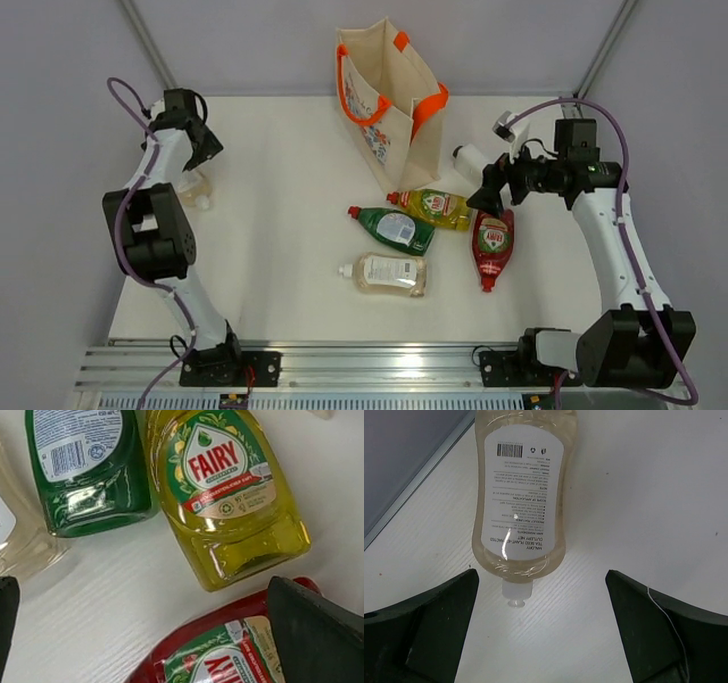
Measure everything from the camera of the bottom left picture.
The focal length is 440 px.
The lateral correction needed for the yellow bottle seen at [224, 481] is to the right.
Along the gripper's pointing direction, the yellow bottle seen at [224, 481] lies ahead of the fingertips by 5.9 inches.
